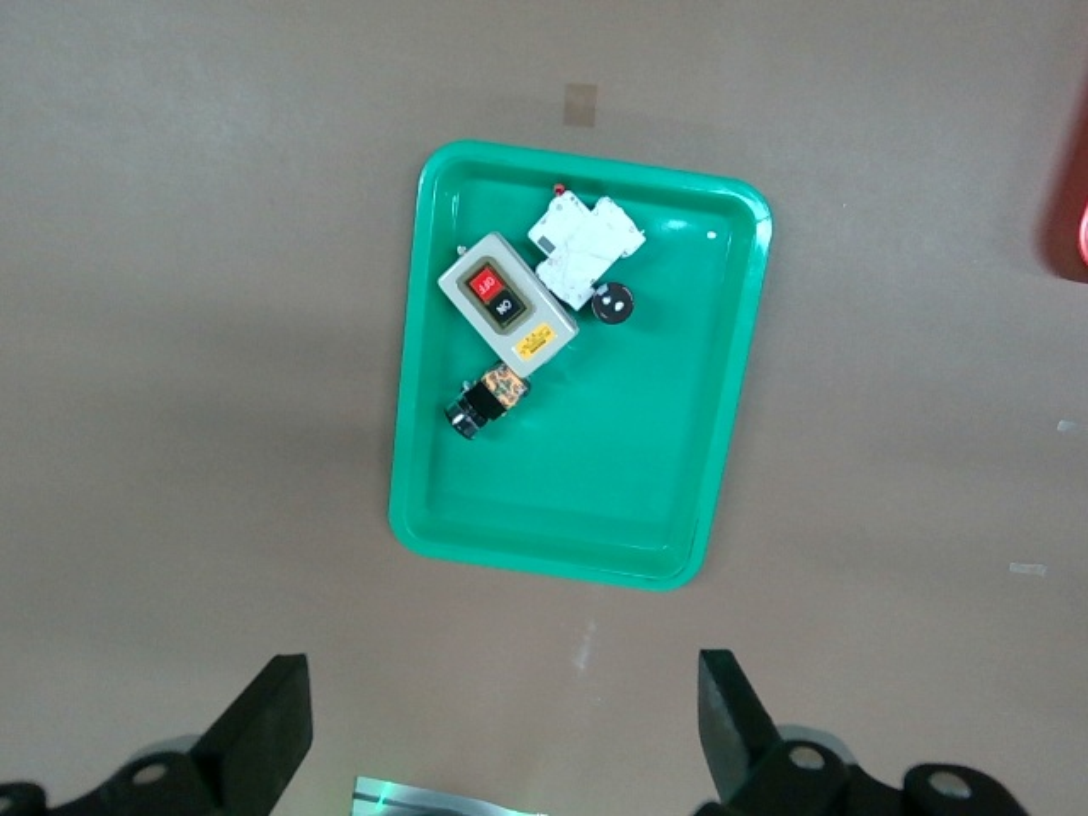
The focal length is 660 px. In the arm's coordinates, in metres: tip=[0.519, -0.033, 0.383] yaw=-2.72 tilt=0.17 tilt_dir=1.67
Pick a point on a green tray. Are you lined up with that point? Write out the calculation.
Green tray: at (680, 509)
Going straight down, the gripper lands at: (562, 373)
Error right in the image ≈ 0.098 m
Error up in the image ≈ -0.115 m
Image right, in the arm's axes = (cos(yaw), sin(yaw)) = (cos(-2.72), sin(-2.72)) = (-0.912, -0.409)
Image up, in the arm's axes = (-sin(yaw), cos(yaw)) = (0.409, -0.912)
Move = error right × image right + error up × image up = 0.098 × (-0.912, -0.409) + (-0.115) × (0.409, -0.912) = (-0.136, 0.065) m
Goal = tip + move = (0.519, -0.033) + (-0.136, 0.065) = (0.383, 0.032) m
Length of the move = √((-0.136)² + 0.065²) = 0.151 m
Lined up (within 0.02 m)? 0.151 ≥ 0.02, so no
